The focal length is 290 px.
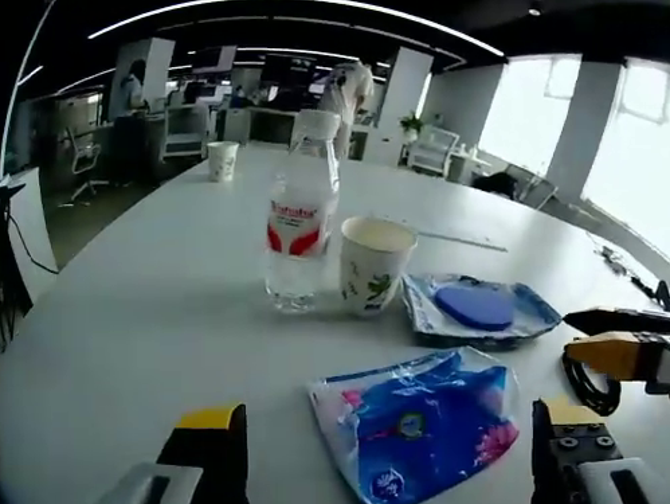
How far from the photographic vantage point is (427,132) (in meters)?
2.91

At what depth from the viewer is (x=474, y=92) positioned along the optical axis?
154.70 inches

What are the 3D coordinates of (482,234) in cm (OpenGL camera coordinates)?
(31.6, 4.4, -55.5)

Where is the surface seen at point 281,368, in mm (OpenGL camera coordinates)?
(-43, -87, -201)

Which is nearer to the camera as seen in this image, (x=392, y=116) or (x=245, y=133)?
(x=245, y=133)

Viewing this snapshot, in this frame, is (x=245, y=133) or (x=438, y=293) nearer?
(x=438, y=293)

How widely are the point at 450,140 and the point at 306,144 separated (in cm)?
323.9

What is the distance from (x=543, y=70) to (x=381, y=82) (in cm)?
331.3

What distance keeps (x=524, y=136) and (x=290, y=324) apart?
3886mm

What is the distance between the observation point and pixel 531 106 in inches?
106.32

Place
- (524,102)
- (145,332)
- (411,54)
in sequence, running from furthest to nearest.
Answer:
(411,54) > (524,102) > (145,332)

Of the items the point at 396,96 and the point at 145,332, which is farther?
the point at 396,96

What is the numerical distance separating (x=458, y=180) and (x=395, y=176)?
8.325 feet

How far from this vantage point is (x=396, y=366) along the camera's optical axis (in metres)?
0.22

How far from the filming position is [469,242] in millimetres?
493

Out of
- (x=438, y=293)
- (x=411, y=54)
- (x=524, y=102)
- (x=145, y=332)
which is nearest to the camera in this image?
(x=145, y=332)

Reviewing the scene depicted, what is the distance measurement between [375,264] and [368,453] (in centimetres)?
14.4

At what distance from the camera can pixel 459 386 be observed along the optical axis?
167mm

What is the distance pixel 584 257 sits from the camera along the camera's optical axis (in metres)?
0.64

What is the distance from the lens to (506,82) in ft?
10.31

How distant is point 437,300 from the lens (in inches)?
11.65

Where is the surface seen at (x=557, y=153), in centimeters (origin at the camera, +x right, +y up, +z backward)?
(233.6, 117.5, -225.5)

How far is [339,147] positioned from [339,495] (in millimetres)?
2743
